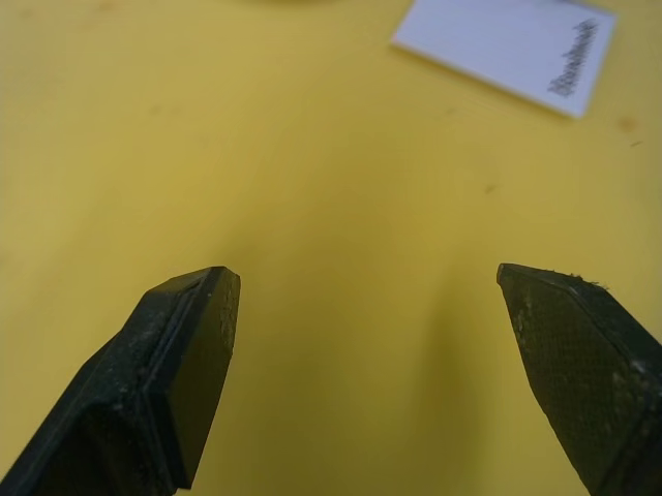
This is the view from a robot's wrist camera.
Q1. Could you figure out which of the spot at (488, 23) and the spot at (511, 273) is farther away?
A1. Farther: the spot at (488, 23)

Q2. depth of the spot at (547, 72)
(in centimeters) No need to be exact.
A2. Estimated at 18 cm.

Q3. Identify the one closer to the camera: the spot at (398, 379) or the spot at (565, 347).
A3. The spot at (565, 347), I think.

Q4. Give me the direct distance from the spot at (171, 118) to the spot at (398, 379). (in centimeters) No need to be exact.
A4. About 13 cm.

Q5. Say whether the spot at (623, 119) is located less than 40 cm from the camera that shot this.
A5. Yep.

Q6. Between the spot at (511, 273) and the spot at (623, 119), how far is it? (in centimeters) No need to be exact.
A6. That's roughly 13 cm.

